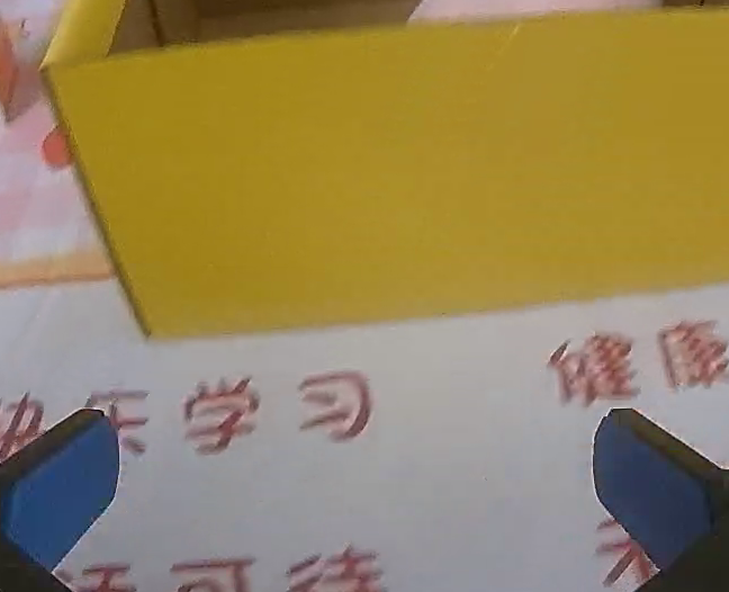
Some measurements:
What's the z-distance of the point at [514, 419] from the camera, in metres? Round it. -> 0.26 m
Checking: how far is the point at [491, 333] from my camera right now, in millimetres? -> 285 mm
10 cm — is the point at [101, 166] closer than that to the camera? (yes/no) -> no
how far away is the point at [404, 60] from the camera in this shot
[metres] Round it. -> 0.21 m
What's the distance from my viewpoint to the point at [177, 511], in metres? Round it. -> 0.25 m
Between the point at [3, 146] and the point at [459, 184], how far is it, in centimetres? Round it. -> 24 cm
